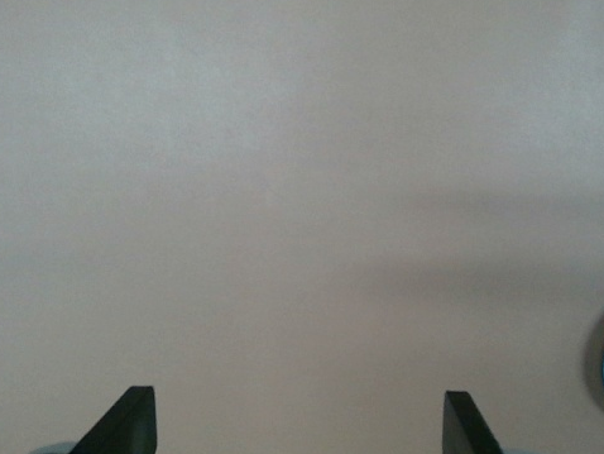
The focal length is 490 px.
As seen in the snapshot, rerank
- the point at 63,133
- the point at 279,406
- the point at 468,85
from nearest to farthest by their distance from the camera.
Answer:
the point at 468,85
the point at 63,133
the point at 279,406

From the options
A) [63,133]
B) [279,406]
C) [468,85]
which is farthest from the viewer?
[279,406]

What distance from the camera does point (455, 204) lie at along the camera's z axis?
57.0cm

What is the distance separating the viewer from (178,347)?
2.031 feet

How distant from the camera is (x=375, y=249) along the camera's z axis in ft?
1.92

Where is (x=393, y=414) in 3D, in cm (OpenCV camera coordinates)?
(11.7, 23.9, 61.7)

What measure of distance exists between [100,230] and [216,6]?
0.964 ft

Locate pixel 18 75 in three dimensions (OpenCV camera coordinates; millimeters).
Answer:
(-324, -174, 577)

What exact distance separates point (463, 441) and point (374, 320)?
1.585 feet

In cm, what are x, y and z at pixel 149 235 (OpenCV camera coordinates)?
(-18.2, 1.1, 59.8)

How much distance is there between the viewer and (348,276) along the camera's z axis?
592 millimetres

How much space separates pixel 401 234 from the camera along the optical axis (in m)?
0.58

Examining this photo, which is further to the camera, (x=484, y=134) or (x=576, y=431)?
(x=576, y=431)

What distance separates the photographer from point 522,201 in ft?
1.85

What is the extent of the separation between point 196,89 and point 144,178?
121 mm

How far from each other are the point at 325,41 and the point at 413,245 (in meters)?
0.26

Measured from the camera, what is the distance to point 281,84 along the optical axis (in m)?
0.56

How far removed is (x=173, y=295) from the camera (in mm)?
608

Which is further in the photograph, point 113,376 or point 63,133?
point 113,376

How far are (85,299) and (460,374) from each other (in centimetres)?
47.6

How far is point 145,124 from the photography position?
577mm

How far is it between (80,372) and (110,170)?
0.854ft
